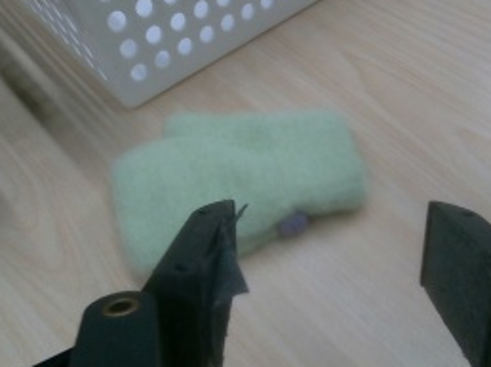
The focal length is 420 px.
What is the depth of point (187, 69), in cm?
24.1
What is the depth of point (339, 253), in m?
0.183
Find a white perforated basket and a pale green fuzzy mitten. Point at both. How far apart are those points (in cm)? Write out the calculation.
White perforated basket: at (176, 23), depth ≈ 21.5 cm
Pale green fuzzy mitten: at (252, 179), depth ≈ 18.1 cm
Difference across the image ≈ 9.4 cm
Depth difference = 21.5 - 18.1 = 3.4 cm
Distance = sqrt(difference across the image^2 + depth difference^2) = sqrt(9.4^2 + 3.4^2) = 10.0 cm
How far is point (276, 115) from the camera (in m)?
0.215
